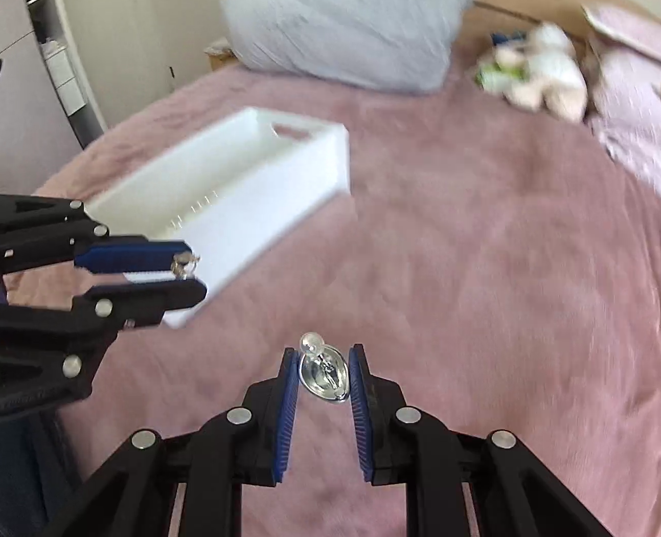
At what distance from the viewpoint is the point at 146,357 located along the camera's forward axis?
0.901ft

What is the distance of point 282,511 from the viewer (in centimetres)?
18.2

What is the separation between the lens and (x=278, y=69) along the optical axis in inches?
27.36

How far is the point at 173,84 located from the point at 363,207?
104.72 inches

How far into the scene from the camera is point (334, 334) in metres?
0.277

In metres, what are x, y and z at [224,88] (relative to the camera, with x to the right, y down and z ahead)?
(-0.265, -0.457, 0.670)

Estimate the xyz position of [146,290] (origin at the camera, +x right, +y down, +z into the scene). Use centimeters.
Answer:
(-7.5, 0.9, 11.2)

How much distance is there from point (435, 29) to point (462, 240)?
0.440 metres

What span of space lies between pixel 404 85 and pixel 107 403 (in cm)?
77.1

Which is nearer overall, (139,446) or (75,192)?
(139,446)

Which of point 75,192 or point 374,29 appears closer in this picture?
point 75,192

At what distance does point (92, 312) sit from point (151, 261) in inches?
1.79

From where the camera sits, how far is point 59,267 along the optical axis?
1.147 ft

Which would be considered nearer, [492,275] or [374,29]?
[492,275]

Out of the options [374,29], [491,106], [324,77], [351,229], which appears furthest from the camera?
[324,77]

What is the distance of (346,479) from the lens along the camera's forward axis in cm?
19.5

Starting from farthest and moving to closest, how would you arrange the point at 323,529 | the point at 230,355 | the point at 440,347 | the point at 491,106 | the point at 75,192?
the point at 491,106, the point at 75,192, the point at 230,355, the point at 440,347, the point at 323,529

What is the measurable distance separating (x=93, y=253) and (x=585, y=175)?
61.8 cm

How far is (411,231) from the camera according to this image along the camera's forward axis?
0.344m

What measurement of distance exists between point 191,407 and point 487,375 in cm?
26.2

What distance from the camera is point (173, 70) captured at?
1.965 metres

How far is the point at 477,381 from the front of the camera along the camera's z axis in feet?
0.754

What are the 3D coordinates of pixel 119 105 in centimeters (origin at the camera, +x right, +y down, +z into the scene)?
(-161.2, -127.0, 177.7)
